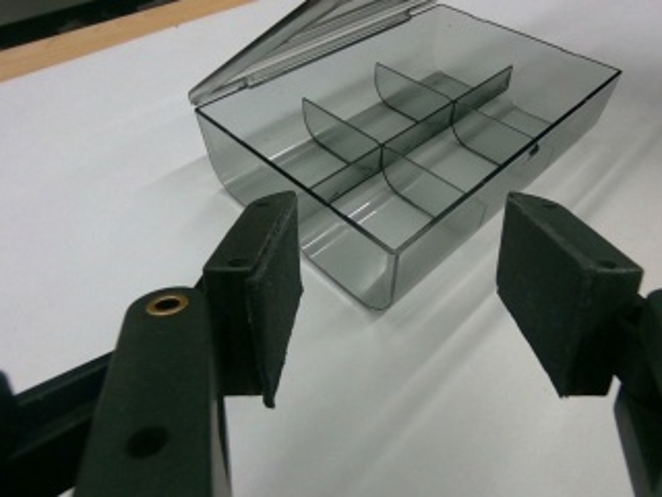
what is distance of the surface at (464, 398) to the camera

159 mm

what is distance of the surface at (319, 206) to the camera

166 mm

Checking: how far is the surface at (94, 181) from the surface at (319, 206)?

148 mm

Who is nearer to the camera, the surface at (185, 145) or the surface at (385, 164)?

the surface at (385, 164)

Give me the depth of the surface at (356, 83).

272 mm

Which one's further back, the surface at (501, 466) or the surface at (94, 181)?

the surface at (94, 181)

